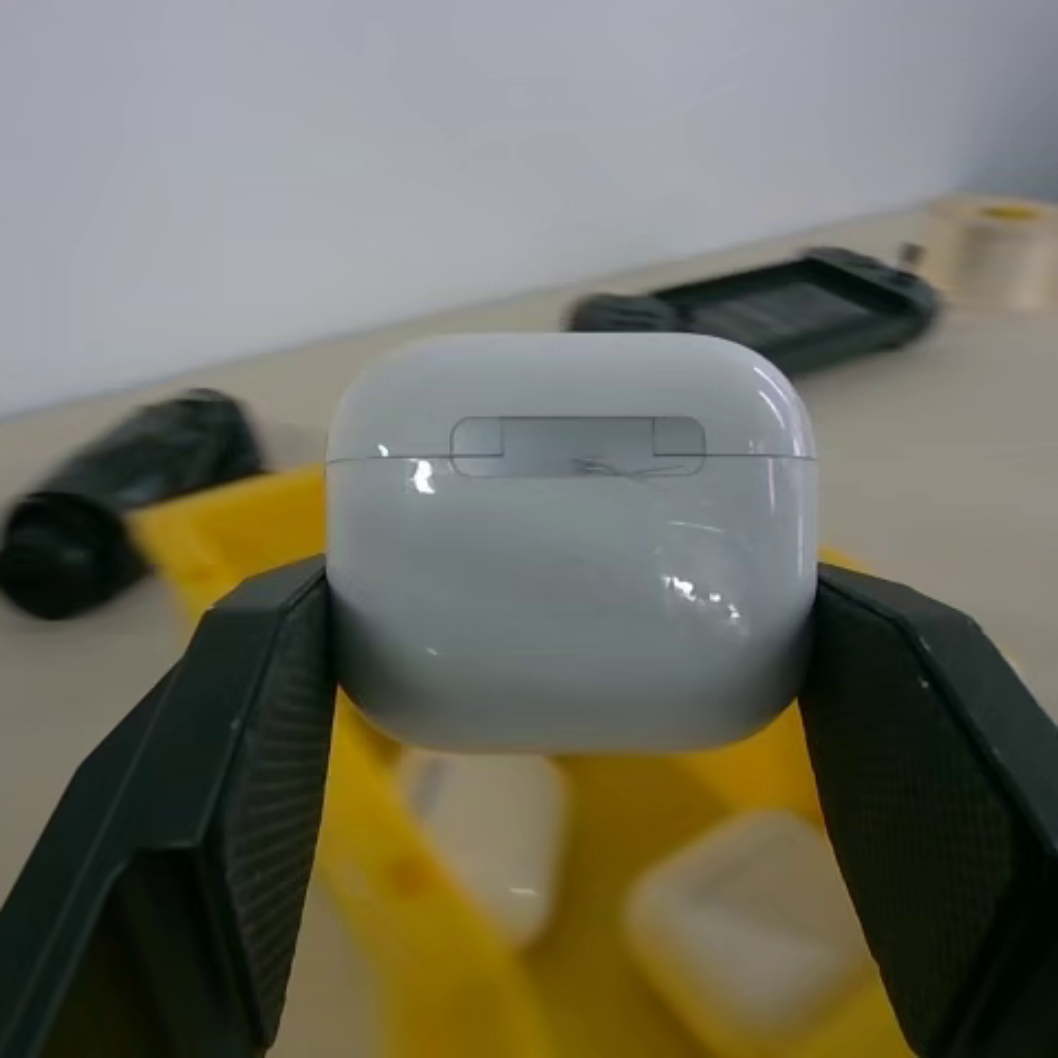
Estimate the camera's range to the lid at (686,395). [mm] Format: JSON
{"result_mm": 89}

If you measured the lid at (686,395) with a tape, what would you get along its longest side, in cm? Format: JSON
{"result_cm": 4.8}

